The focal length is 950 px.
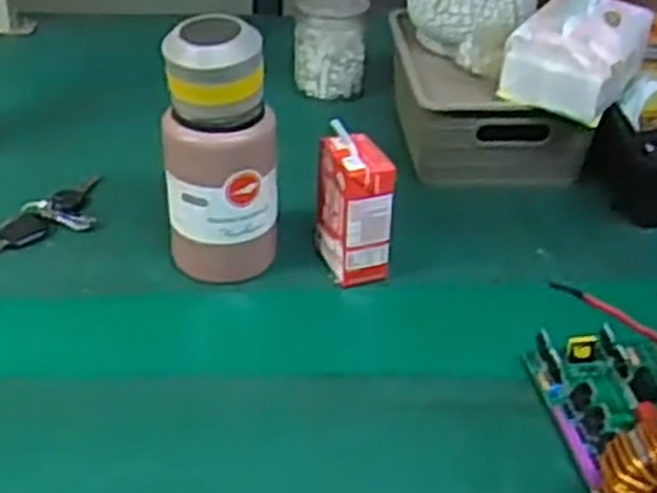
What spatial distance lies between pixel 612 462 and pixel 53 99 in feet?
2.396

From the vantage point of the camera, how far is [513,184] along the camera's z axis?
89.4cm

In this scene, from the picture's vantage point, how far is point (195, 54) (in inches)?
27.13

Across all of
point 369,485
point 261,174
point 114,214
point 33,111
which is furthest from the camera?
point 33,111

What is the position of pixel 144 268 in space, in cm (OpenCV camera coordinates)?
(-15.0, 1.8, 77.1)

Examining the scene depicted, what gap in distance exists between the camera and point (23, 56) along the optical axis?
3.713ft

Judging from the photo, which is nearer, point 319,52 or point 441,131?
point 441,131

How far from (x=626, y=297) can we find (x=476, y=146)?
0.210m

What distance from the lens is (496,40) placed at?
895 mm

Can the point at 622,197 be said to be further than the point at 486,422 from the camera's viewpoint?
Yes

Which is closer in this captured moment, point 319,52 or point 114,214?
point 114,214

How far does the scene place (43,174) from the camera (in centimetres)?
90.9

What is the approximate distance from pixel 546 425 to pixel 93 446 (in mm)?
307

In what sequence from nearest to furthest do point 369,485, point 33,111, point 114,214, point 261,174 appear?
point 369,485 < point 261,174 < point 114,214 < point 33,111

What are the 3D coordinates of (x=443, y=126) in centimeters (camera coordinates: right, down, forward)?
(10.5, -10.9, 86.7)

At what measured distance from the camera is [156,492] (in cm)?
59.5

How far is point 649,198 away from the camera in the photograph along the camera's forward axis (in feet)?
2.815

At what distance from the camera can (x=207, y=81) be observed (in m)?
0.704

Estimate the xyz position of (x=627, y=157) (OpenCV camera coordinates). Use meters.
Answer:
(0.271, -0.081, 0.863)

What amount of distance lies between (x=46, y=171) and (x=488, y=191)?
42.3 cm

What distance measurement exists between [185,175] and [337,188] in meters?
0.119

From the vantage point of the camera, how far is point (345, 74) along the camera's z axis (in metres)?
1.030

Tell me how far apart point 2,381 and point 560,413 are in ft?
1.296
